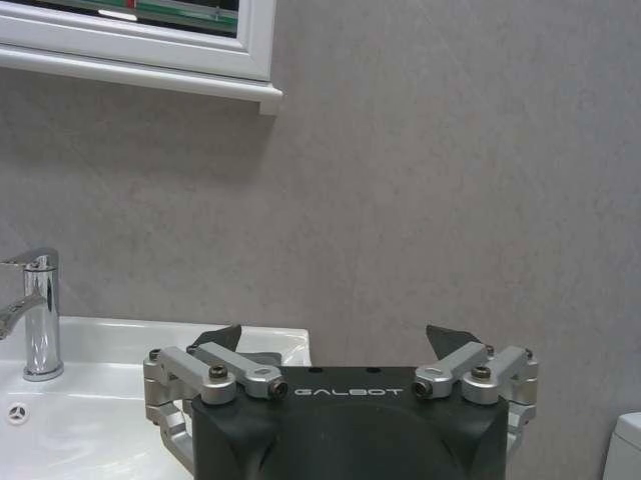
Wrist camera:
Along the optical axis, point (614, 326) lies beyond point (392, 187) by 10.8 cm.
